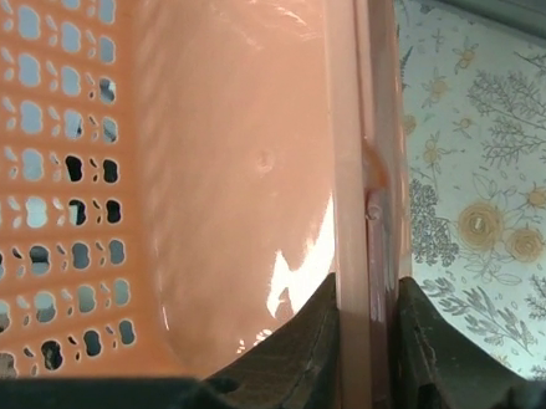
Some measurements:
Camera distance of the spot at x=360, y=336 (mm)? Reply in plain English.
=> Along the camera's viewing axis, the spot at x=360, y=336 is 109 mm out.
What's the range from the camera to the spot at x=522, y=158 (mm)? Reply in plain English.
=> The spot at x=522, y=158 has a depth from the camera of 400 mm.
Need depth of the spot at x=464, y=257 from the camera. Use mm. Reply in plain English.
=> From the lens, the spot at x=464, y=257 is about 432 mm away.
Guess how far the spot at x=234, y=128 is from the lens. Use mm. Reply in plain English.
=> The z-distance from the camera to the spot at x=234, y=128 is 302 mm.
